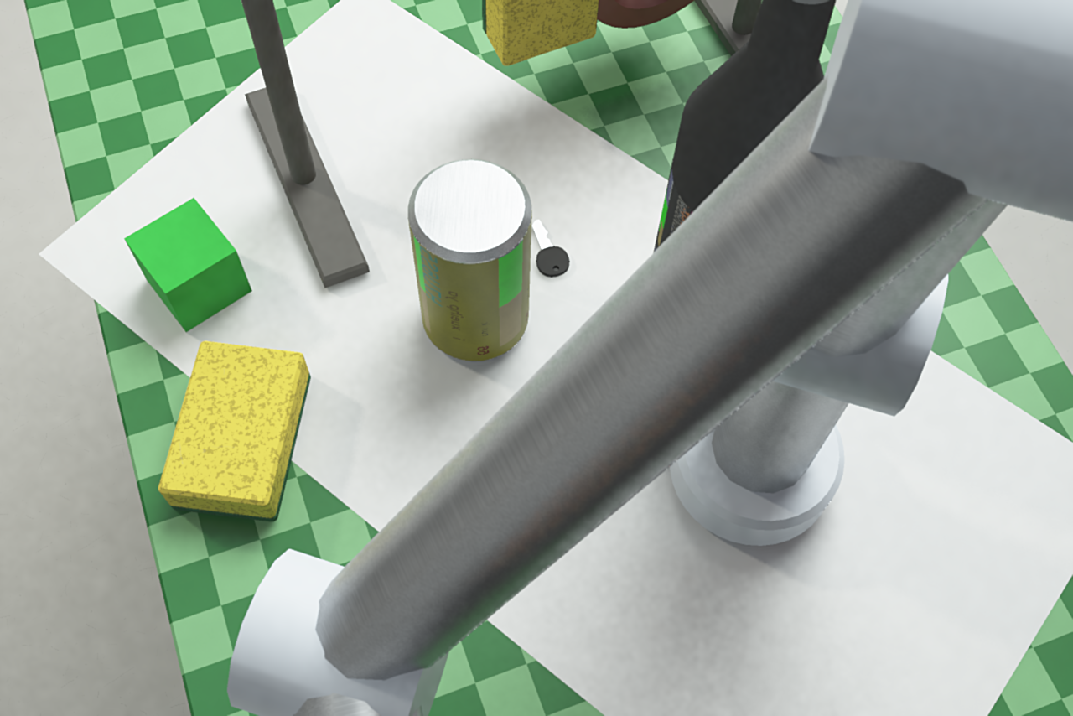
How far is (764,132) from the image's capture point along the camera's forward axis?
52.1 centimetres

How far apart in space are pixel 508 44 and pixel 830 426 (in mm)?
323

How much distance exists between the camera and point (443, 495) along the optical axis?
0.43 m

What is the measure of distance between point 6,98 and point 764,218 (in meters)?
1.53

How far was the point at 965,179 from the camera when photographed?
0.30 m

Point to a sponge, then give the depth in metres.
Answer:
(236, 432), 0.649 metres

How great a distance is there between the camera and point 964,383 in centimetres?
70.6

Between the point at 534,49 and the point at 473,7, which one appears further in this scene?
the point at 473,7

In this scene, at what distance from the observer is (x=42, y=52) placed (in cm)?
80.8

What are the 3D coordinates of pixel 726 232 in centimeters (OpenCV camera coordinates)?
(5.5, -3.6, 33.4)

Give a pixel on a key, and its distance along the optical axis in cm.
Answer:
(549,254), 73.8 cm

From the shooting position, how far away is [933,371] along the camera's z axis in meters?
0.71

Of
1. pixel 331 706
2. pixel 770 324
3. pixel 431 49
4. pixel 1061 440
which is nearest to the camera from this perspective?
pixel 770 324

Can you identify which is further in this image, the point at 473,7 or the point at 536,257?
the point at 473,7

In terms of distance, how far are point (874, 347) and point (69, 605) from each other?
1.07 meters

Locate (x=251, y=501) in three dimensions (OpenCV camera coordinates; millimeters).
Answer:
(-155, 78, 631)

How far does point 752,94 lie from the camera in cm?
51.3

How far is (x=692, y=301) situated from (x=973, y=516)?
400 millimetres

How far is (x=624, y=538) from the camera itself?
2.156 feet
